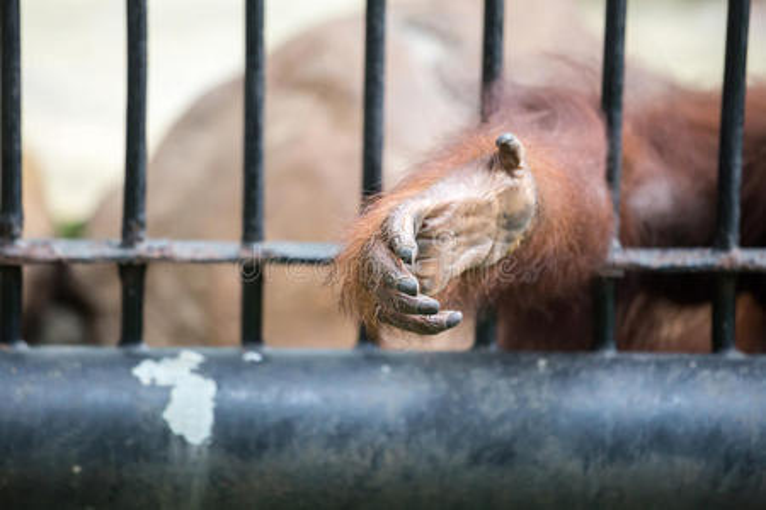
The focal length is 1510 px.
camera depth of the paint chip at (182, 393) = 101.4 centimetres
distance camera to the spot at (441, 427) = 102.0 centimetres
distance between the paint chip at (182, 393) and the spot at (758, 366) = 39.7 centimetres
